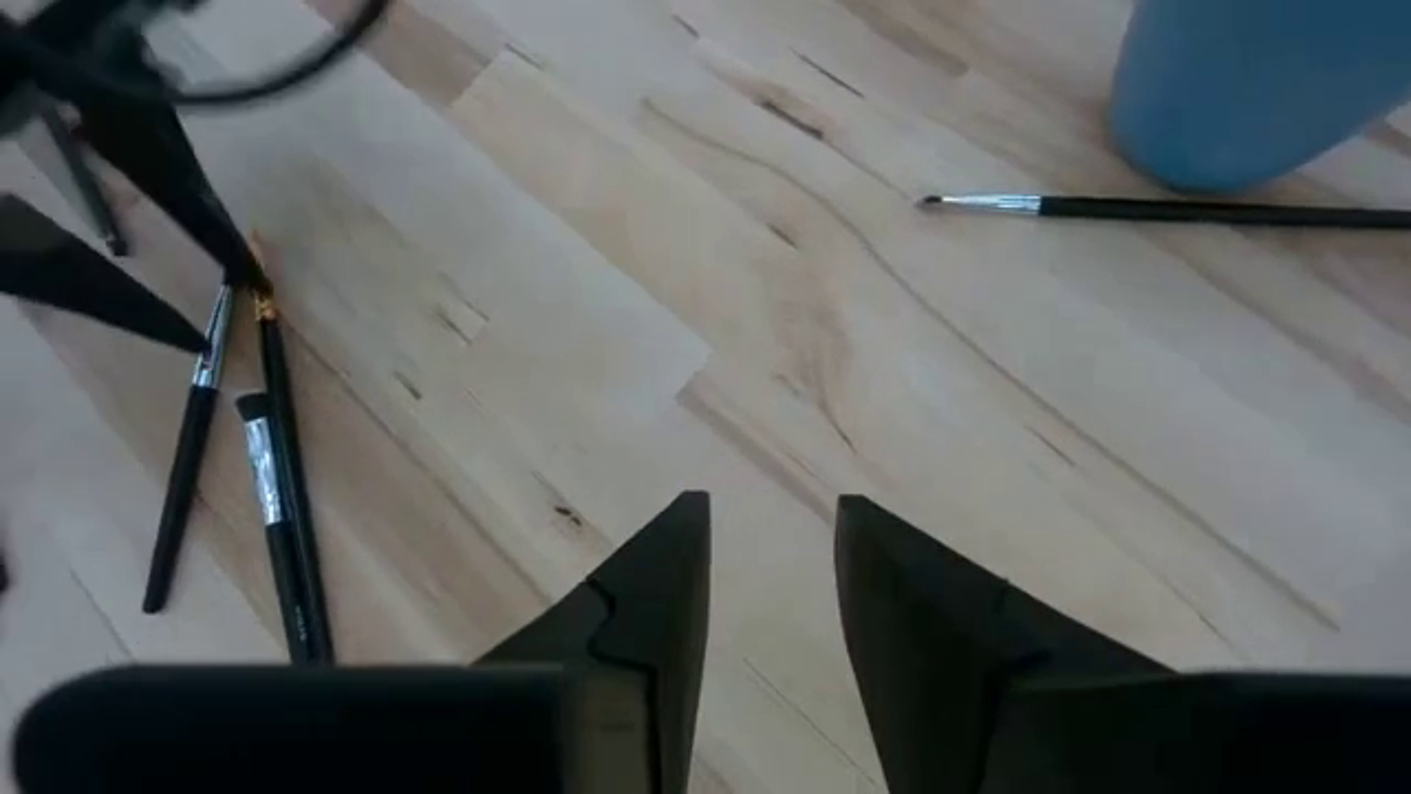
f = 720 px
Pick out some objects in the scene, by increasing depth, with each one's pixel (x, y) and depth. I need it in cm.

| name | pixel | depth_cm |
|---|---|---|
| blue cup | [1211, 95] | 17.6 |
| black paintbrush | [40, 261] | 22.4 |
| black paintbrush | [263, 457] | 25.7 |
| black paintbrush | [276, 373] | 26.4 |
| black paintbrush | [203, 391] | 26.7 |

